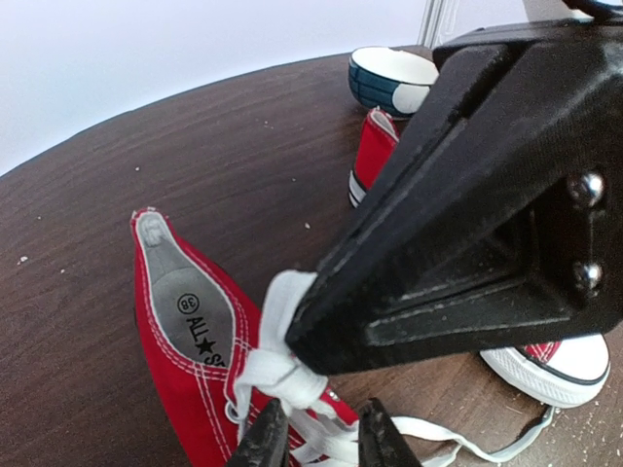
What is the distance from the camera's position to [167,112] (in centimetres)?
34.6

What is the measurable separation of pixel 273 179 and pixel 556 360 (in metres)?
0.253

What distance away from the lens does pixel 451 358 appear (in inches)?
7.44

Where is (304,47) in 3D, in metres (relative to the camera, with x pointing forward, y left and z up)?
(0.481, 0.026, 0.327)

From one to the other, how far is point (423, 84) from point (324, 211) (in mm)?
178

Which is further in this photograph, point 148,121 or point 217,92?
point 217,92

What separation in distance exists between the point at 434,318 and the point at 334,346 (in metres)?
0.022

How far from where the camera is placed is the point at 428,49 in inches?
23.52

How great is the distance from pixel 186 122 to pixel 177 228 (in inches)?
6.34

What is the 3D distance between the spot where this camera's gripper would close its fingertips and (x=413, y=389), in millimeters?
105

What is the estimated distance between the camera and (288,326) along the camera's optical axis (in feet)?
0.208

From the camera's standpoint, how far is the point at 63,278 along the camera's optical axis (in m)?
0.199

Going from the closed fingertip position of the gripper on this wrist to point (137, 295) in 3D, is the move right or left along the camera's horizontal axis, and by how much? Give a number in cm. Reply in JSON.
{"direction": "left", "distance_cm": 9.1}

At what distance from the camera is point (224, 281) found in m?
0.148

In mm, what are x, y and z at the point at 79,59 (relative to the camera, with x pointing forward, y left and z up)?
(281, 291, 222)

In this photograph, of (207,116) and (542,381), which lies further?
(207,116)

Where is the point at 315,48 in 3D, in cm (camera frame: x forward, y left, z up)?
(49.5, 0.7, 33.4)

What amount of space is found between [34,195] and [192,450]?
31.2cm

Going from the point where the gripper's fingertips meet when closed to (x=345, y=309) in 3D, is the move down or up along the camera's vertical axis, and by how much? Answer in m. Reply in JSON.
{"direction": "up", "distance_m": 0.041}

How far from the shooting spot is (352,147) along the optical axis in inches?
12.49

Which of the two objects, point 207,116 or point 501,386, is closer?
point 501,386

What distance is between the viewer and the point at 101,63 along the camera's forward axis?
0.304 m

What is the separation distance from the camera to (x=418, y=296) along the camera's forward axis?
71 mm

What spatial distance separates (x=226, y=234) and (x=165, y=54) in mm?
301

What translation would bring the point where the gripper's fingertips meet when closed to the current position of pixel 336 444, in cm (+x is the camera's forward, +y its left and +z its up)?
(0.8, -0.5, -1.8)

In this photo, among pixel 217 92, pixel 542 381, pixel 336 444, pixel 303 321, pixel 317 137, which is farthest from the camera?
pixel 217 92

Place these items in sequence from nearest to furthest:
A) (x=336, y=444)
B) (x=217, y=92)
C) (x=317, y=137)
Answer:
(x=336, y=444)
(x=317, y=137)
(x=217, y=92)
